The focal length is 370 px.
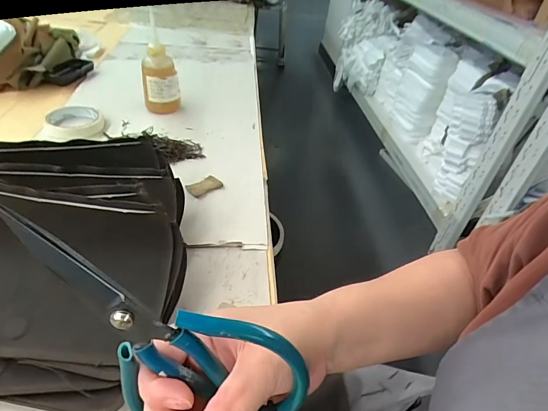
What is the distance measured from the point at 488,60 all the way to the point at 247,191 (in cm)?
200.5

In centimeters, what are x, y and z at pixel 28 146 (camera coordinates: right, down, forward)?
(-25.4, -6.1, 37.9)

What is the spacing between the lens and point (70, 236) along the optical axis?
31.6 cm

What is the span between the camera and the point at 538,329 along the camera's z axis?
0.194 meters

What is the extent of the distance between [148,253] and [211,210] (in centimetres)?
17.5

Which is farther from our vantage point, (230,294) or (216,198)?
(216,198)

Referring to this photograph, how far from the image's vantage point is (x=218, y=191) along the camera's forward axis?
524mm

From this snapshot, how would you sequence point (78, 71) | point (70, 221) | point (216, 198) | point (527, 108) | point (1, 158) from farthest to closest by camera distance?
1. point (527, 108)
2. point (78, 71)
3. point (216, 198)
4. point (1, 158)
5. point (70, 221)

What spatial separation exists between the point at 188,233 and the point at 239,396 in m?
0.274

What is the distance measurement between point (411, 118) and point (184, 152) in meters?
1.911

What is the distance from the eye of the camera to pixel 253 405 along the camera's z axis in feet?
0.631

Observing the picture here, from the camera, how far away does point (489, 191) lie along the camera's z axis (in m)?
1.380

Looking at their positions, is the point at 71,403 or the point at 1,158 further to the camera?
the point at 1,158

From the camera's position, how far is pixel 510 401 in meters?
0.181

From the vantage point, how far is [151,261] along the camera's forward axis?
33.2 centimetres

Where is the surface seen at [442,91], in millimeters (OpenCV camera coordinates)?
(937, -633, 2033)

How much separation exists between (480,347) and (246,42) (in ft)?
3.148

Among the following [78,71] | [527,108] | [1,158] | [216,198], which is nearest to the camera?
[1,158]

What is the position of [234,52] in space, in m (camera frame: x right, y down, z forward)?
(-0.112, -0.431, 1.028)

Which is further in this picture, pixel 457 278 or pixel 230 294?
pixel 230 294

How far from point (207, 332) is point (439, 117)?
217.2 centimetres

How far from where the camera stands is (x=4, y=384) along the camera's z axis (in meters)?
0.287

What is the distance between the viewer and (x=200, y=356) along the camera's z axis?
0.190 metres
